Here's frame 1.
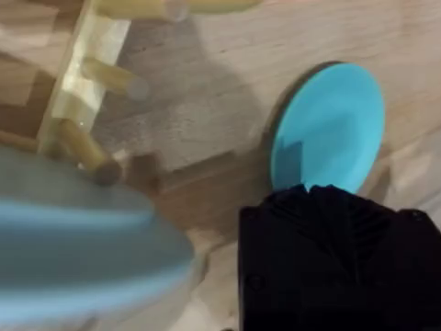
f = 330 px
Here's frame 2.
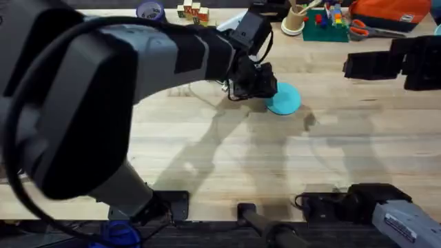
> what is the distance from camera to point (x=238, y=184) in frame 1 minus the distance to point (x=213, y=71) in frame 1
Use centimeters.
3.5 centimeters.
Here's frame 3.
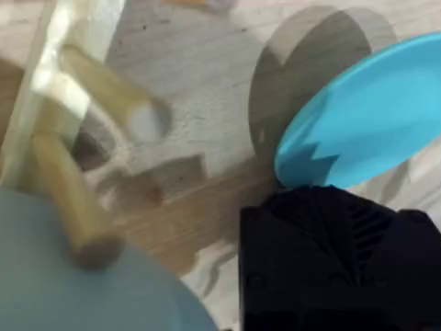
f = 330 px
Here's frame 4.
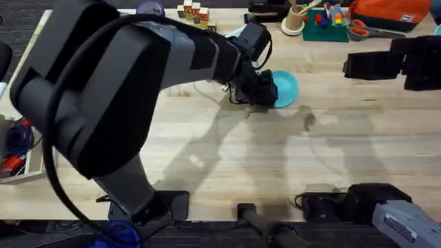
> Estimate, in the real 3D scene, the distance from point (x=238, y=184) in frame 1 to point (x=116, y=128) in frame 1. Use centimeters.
8.5 centimeters.
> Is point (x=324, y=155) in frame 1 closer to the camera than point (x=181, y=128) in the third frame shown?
No.
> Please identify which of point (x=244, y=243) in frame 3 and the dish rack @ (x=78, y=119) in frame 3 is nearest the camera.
The dish rack @ (x=78, y=119) in frame 3.
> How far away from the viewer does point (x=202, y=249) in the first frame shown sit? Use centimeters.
21.2 centimeters.
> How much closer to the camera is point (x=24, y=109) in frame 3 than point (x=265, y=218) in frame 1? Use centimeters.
6.4 centimeters.
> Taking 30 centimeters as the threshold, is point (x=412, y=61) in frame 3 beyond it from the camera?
No.
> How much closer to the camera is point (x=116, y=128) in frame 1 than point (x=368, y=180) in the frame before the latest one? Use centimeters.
9.4 centimeters.
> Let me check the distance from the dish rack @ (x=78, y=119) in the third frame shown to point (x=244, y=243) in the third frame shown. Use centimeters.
8.2 centimeters.
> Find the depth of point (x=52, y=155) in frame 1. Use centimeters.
13.2 centimeters.
